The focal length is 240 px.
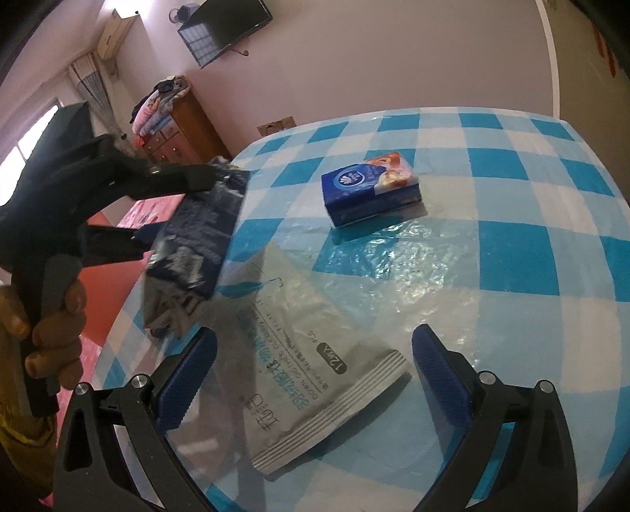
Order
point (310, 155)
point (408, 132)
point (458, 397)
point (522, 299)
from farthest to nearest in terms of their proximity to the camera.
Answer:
point (310, 155), point (408, 132), point (522, 299), point (458, 397)

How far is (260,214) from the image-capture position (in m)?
0.254

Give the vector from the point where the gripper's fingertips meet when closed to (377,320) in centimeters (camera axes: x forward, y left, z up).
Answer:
(0.4, -3.3, 0.3)

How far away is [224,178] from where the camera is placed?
15.0cm

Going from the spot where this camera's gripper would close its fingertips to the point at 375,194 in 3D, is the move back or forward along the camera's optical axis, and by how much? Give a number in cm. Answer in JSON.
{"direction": "forward", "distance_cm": 3.8}

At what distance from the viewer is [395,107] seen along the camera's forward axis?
110.3cm

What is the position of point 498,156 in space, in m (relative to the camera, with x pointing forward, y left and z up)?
(0.172, -0.179, 0.103)

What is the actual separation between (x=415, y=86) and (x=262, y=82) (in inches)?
38.58

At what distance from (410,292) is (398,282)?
1.0 centimetres

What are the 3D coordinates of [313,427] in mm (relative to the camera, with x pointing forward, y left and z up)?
(97, 1, -80)

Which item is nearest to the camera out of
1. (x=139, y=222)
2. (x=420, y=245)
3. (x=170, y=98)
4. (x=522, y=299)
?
(x=522, y=299)

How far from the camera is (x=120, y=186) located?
0.091m

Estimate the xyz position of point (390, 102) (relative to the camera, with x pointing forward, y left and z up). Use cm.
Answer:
(109.1, -40.8, 87.8)

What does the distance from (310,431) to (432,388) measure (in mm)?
60

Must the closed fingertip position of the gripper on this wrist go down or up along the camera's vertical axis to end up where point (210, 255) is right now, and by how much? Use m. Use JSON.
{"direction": "up", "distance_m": 0.040}

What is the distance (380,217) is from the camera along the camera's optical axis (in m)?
0.182

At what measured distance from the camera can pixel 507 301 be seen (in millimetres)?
103

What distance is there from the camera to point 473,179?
0.551ft

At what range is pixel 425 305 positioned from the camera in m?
0.126

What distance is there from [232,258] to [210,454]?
0.172 meters

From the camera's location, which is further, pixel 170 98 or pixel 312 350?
pixel 170 98

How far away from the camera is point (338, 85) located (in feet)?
3.702

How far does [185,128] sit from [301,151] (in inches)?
73.74

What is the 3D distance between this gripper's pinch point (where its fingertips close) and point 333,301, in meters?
0.028

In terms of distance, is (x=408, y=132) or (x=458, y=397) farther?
(x=408, y=132)

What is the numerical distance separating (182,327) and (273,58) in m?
1.627

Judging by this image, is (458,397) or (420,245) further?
(420,245)
